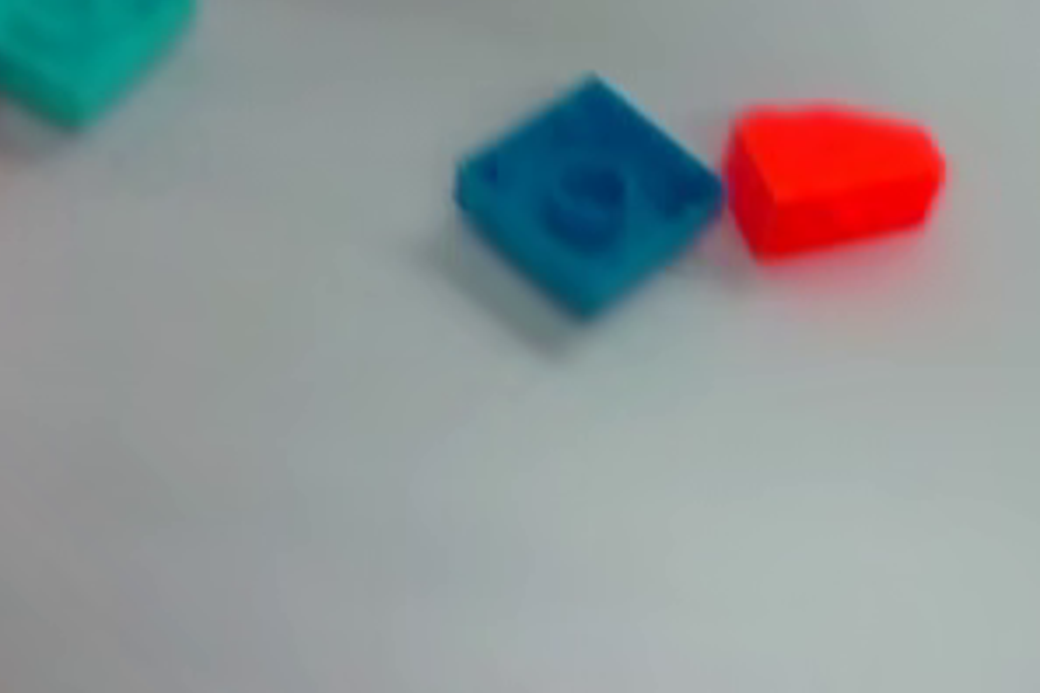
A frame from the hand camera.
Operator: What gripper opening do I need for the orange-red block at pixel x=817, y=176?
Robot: 0.9in.
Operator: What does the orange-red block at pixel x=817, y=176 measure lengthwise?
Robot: 1.4in.
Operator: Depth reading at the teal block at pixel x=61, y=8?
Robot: 13.5in.
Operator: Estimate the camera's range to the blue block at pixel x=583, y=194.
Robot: 13.5in.
